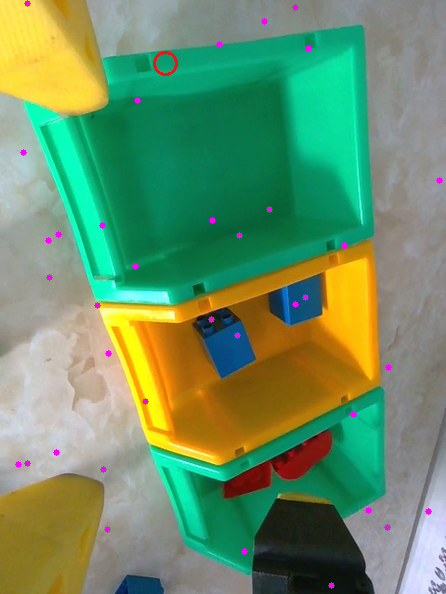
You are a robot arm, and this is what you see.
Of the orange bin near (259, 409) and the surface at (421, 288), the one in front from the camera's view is the orange bin near (259, 409).
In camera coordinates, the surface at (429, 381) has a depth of 43.2 centimeters.
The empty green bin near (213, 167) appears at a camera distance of 26.5 centimeters.
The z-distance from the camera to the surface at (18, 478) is 28.0 centimeters.
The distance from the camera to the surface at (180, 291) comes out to 20.0 centimeters.
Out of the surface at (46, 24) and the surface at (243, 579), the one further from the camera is the surface at (243, 579).
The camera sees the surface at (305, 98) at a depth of 24.3 centimeters.
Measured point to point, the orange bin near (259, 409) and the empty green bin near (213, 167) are 18.2 centimeters apart.
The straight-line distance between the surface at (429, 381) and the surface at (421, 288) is 12.6 centimeters.
